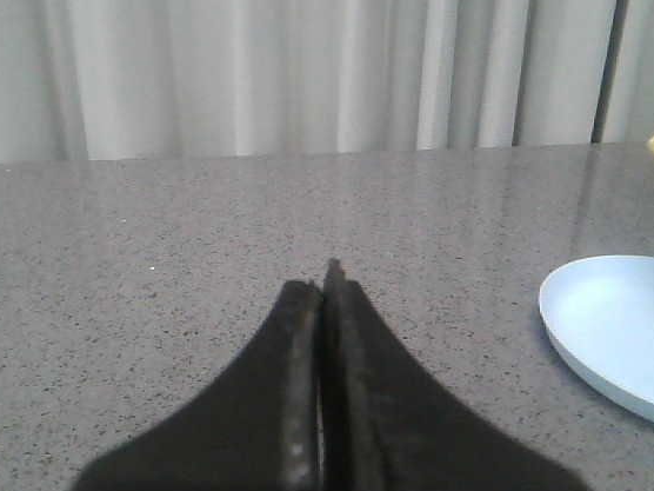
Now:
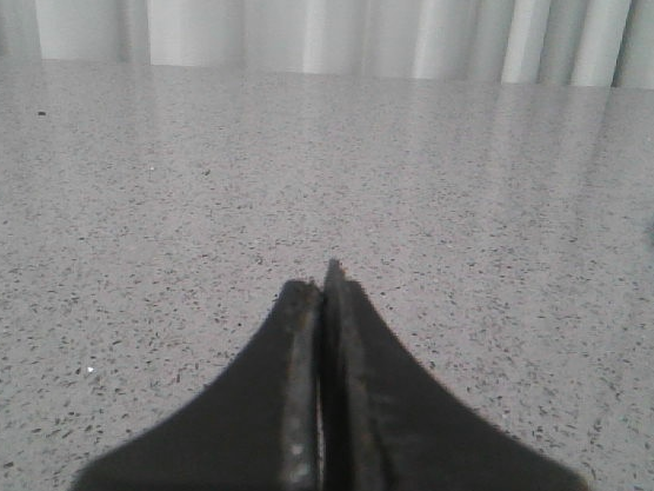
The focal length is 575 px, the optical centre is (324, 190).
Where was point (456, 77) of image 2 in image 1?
[377, 146]
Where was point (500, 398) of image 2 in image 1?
out of view
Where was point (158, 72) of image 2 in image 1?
[96, 168]
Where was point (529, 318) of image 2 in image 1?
hidden
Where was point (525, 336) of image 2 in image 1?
hidden
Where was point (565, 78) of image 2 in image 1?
[472, 139]
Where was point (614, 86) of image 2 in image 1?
[515, 145]
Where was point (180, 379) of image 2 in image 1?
out of view
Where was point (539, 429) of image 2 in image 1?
out of view
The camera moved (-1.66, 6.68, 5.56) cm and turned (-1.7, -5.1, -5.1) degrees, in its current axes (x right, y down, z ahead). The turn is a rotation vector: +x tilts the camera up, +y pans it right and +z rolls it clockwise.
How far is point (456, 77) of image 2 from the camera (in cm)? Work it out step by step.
Match in image 1: (377, 146)
Lens distortion: small
Corrected for the turn = (377, 146) rotated by (1.7, 5.1, 5.1) degrees = (434, 135)
Shift in y = 135 - 77 = 58 px
Pixels from centre = 135 - 190 = -55 px
Depth = (focal length * move down - pixels from centre * move ahead) / shift = (575 * 6.68 - (-55) * 5.56) / 58 = (3841 - (-305.8)) / 58 = 4146.8 / 58 = 71.5 cm
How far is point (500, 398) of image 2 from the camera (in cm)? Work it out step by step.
Match in image 1: out of view, so can't triangulate
Depth by eye: about 21.4 cm
